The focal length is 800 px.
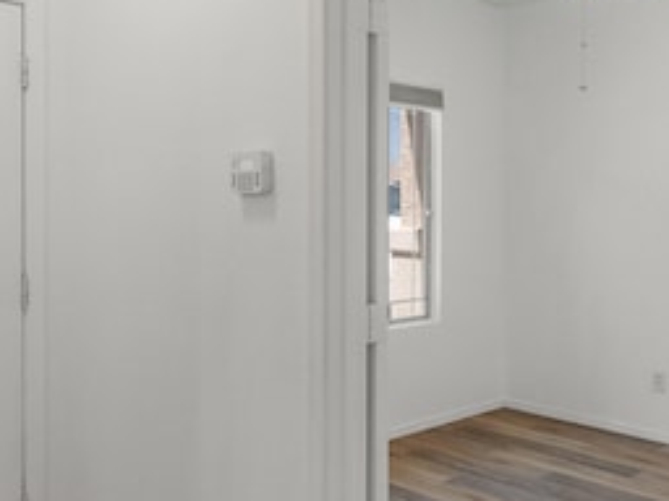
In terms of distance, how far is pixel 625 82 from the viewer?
16.2ft

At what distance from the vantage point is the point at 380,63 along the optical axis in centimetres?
197

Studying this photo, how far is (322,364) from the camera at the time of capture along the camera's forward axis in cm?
186

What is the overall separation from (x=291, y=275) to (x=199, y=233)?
0.45m

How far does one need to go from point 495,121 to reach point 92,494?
3902 mm

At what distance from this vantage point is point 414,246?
5421mm

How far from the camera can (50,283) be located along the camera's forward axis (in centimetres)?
299

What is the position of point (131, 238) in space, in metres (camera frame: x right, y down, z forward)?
(-0.62, -0.03, 2.62)

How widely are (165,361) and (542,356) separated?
366cm

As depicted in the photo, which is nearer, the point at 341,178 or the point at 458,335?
the point at 341,178

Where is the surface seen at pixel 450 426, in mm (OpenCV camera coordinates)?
(808, 1206, 5306)

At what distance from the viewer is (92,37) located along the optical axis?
2827 millimetres

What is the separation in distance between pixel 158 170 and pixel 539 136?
3622 millimetres

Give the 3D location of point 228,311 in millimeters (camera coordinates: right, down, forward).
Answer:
(-275, 170, 2200)

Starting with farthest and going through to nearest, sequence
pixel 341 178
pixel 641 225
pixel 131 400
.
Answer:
pixel 641 225, pixel 131 400, pixel 341 178

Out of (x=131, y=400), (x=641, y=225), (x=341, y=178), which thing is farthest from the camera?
(x=641, y=225)

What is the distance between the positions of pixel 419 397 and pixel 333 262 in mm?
3515

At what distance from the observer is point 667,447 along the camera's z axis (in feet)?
15.2

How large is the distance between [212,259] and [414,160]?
131 inches

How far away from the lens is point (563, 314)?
534 centimetres

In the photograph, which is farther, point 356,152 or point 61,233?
point 61,233

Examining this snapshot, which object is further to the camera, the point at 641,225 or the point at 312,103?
the point at 641,225

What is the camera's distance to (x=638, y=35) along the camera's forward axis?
487cm
